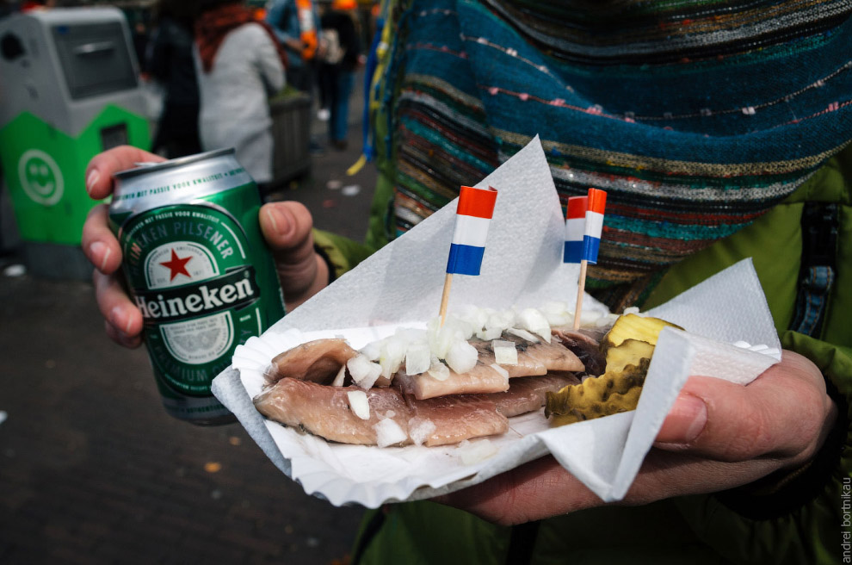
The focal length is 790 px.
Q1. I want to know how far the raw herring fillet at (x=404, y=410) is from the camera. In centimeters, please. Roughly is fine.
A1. 30

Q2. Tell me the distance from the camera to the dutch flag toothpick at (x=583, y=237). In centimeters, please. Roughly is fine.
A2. 32

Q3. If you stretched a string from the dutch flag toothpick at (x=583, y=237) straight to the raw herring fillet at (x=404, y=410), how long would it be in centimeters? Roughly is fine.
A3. 10

